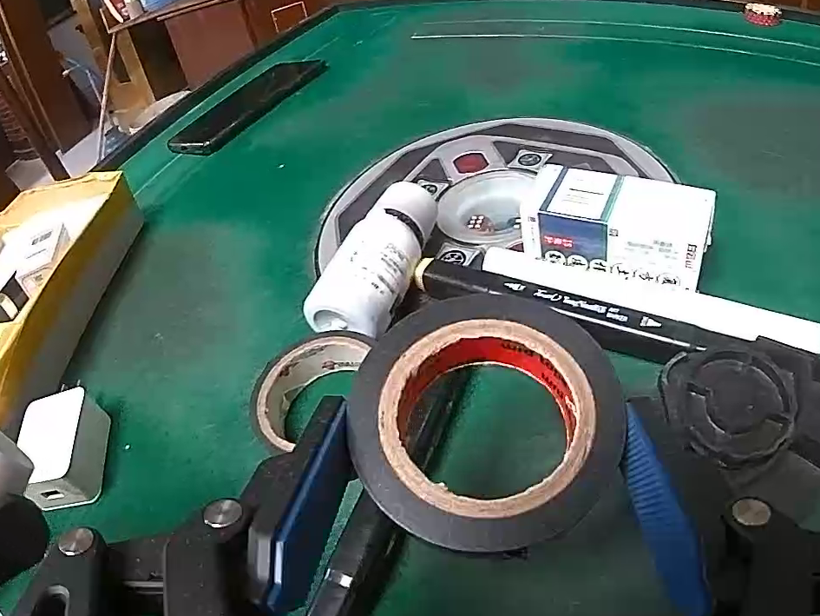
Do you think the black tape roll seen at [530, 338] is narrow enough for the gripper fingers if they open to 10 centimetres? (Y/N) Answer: Y
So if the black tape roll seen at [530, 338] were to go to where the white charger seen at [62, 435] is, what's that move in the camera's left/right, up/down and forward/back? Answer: left by 19.5 centimetres, down by 5.7 centimetres, forward by 4.6 centimetres
